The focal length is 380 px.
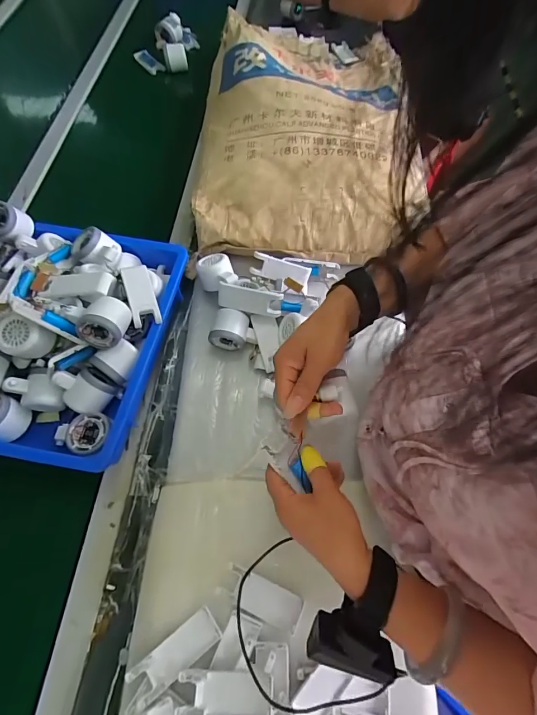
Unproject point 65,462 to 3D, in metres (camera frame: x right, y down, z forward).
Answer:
(-0.256, 0.131, 0.501)

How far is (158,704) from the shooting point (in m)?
0.443

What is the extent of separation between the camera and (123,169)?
1553 millimetres

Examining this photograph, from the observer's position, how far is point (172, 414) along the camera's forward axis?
594 millimetres

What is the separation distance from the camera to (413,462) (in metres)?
0.312

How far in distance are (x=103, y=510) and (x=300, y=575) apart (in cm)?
27.8

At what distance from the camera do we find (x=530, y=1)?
1002mm

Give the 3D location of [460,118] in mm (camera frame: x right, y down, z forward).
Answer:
(637, -797, 1154)

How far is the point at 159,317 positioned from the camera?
1.874ft

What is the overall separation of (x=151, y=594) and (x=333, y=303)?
1.369ft

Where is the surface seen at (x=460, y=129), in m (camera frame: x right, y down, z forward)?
(0.655, -0.777, 1.186)

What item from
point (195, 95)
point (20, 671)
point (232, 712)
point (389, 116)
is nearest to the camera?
point (232, 712)

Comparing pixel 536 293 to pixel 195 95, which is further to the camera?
pixel 195 95

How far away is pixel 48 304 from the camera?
1.737ft

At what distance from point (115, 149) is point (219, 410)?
1.374 m

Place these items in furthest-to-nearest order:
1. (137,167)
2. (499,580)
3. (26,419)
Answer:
(137,167) > (26,419) > (499,580)

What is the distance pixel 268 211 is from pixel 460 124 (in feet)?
3.309

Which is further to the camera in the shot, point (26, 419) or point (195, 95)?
point (195, 95)

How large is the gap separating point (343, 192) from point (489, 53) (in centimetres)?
99.5

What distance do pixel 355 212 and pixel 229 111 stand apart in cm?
32.1

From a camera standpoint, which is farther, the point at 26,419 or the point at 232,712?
the point at 26,419

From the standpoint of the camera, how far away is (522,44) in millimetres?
1078

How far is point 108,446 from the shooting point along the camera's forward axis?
0.519 metres
